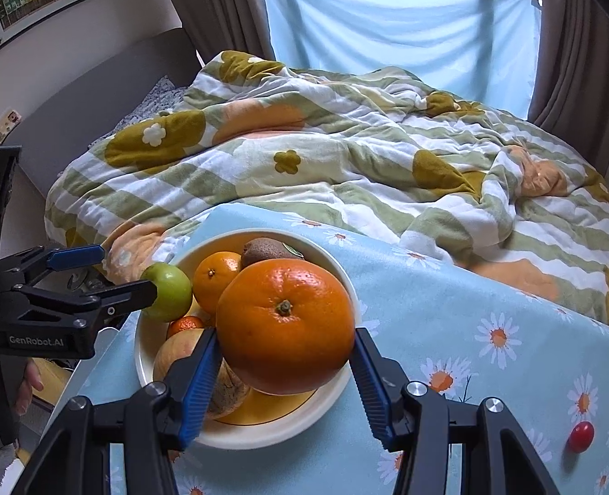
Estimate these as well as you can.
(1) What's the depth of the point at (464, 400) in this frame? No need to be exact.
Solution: 7 inches
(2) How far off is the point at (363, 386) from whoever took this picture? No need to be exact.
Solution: 3 inches
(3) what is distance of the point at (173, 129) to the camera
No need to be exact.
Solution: 28 inches
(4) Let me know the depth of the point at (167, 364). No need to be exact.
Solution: 6 inches
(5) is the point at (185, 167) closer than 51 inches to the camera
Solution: yes
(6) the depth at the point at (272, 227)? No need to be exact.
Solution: 13 inches
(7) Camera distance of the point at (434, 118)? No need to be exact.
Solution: 32 inches
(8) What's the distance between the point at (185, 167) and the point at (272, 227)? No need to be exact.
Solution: 19 inches
